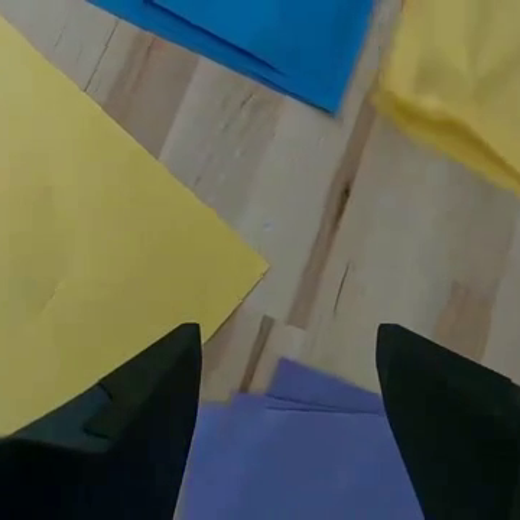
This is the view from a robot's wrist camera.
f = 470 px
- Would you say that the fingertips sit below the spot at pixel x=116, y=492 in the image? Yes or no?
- no
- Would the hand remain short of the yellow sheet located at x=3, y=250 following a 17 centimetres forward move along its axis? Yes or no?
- no
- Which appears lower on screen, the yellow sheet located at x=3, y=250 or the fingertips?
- the fingertips
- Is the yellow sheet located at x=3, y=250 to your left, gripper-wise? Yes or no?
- yes
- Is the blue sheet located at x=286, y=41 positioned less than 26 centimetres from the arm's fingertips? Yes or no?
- yes
